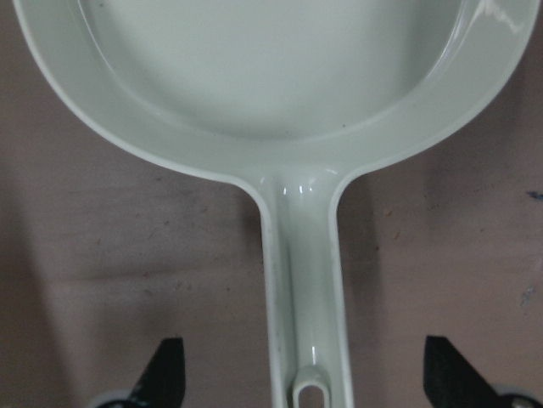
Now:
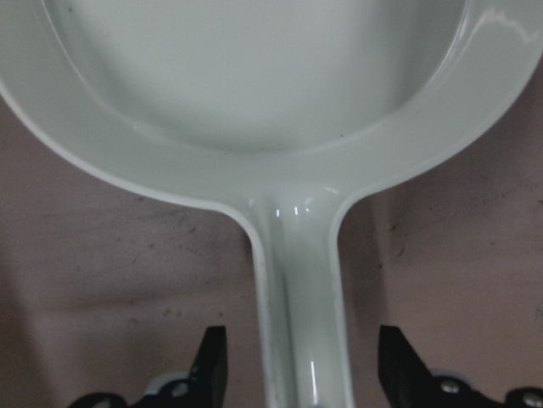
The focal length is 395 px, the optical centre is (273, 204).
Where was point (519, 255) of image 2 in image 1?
[507, 242]
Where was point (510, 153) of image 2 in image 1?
[499, 146]
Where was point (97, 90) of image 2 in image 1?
[122, 78]
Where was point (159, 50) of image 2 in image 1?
[180, 43]
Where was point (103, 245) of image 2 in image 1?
[122, 221]
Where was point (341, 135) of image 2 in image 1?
[343, 125]
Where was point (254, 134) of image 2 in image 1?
[263, 122]
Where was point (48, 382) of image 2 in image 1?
[66, 348]
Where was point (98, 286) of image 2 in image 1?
[116, 258]
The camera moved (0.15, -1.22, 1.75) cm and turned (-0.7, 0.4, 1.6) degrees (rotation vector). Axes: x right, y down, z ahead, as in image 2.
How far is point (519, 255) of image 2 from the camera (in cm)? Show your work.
Match in image 1: (507, 242)
Lens distortion: small
With the camera's turn undone = (507, 242) rotated by (0.7, -0.4, -1.6) degrees = (504, 231)
Parallax in y = 231 - 255 = -24 px
Pixels from centre = 231 - 204 = 27 px
Depth = (focal length * move down - pixels from centre * move ahead) / parallax = (395 * (-1.22) - 27 * 1.75) / (-24) = (-481.9 - 47.25) / (-24) = -529.15 / (-24) = 22.0 cm
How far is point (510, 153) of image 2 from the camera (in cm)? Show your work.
Match in image 1: (499, 146)
Lens distortion: small
With the camera's turn undone = (499, 146) rotated by (0.7, -0.4, -1.6) degrees = (494, 135)
Parallax in y = 135 - 153 = -18 px
Pixels from centre = 135 - 204 = -69 px
Depth = (focal length * move down - pixels from centre * move ahead) / parallax = (395 * (-1.22) - (-69) * 1.75) / (-18) = (-481.9 - (-120.75)) / (-18) = -361.15 / (-18) = 20.1 cm
